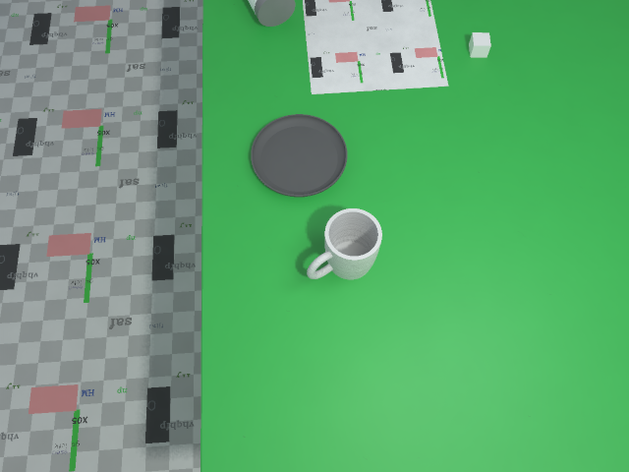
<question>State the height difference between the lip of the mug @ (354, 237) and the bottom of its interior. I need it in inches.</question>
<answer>3.0 inches.</answer>
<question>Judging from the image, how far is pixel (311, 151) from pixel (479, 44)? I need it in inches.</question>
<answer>12.4 inches.</answer>
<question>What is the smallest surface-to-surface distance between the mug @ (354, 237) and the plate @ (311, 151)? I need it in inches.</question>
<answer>2.8 inches.</answer>
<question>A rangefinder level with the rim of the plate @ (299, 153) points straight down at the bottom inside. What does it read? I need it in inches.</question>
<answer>0.5 inches.</answer>
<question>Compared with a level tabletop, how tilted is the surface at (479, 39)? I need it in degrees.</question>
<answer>1°.</answer>
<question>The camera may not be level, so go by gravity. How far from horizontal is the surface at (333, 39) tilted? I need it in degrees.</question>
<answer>0°.</answer>
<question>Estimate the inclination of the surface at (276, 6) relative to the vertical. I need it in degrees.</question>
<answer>0°.</answer>
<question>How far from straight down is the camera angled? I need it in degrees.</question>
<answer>26°.</answer>
